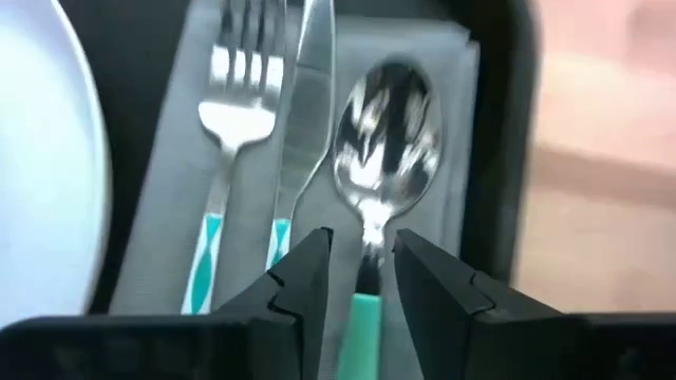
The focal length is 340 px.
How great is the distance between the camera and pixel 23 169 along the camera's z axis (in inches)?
5.41

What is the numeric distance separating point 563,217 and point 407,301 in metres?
0.086

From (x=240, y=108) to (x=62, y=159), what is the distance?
75 mm

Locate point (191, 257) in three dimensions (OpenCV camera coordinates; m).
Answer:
(-0.054, 0.026, 0.129)

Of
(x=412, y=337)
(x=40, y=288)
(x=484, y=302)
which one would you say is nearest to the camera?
(x=484, y=302)

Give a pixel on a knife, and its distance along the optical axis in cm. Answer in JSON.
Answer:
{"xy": [307, 106], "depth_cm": 13.4}

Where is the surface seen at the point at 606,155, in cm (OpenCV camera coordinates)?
(11.1, -1.3, 14.0)

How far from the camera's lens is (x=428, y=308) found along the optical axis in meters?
0.080

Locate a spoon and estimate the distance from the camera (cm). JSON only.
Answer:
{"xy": [386, 143], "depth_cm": 12.9}

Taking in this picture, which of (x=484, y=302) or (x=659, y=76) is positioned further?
(x=659, y=76)

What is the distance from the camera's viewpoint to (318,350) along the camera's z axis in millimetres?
84

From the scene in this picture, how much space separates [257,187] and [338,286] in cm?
4.9

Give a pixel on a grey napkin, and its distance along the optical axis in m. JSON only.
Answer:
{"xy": [170, 138], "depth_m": 0.138}

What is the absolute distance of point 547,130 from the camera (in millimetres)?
142

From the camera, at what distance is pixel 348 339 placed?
119 millimetres

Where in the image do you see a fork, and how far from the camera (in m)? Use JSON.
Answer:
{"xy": [238, 96], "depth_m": 0.135}

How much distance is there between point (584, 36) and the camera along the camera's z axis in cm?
14.8

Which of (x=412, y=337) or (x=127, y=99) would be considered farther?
(x=127, y=99)

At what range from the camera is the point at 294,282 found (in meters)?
0.069

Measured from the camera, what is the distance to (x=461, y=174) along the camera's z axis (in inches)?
5.15

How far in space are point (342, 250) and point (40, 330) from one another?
10.1 cm
